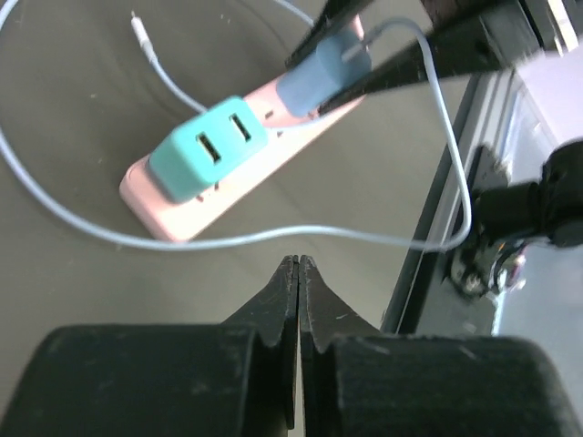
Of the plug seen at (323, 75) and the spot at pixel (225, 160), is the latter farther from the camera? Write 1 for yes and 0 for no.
0
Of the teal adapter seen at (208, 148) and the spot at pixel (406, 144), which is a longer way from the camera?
The spot at pixel (406, 144).
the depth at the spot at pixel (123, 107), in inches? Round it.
8 inches.
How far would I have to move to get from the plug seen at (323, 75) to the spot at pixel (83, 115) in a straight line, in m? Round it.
0.13 meters.
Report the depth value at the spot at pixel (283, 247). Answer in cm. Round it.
24 centimeters.
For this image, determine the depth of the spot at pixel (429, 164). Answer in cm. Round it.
37 centimeters.
